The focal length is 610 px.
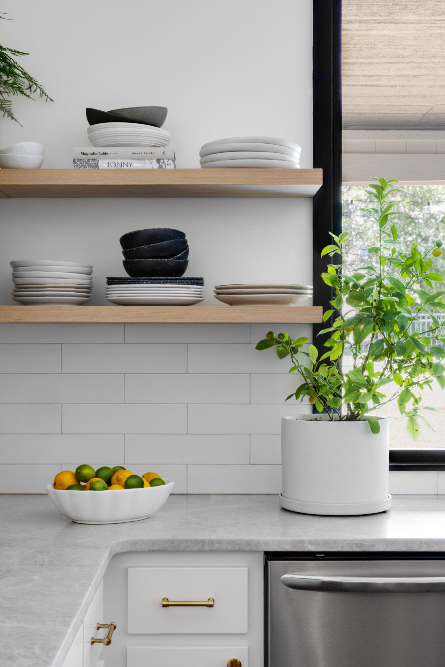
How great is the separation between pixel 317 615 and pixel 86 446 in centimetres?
90

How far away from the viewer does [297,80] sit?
199cm

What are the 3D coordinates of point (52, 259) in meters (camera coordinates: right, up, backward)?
(-0.55, 0.24, -1.98)

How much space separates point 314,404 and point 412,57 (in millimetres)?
1209

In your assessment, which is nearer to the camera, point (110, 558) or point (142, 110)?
point (110, 558)

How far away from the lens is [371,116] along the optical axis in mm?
2051

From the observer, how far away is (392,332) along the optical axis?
5.57 ft

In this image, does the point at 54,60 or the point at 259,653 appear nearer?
the point at 259,653

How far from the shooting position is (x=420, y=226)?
206cm

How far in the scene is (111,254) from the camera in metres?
1.98

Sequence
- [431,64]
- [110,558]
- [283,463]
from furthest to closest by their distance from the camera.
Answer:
[431,64], [283,463], [110,558]

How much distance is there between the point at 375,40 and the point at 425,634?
5.88 feet

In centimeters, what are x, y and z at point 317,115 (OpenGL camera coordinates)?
(31, 71, -198)

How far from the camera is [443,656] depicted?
140 cm

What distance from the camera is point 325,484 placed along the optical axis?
163 cm

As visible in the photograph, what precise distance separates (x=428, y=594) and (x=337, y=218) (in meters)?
1.14

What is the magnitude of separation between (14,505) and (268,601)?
0.82m

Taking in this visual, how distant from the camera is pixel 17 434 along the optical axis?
1947mm

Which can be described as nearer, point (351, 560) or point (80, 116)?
point (351, 560)

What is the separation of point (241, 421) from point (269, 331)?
0.31 meters

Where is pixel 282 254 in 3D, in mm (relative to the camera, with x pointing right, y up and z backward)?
(197, 259, -1981)

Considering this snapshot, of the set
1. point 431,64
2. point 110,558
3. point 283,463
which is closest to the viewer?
point 110,558

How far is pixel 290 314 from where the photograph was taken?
1.70 metres
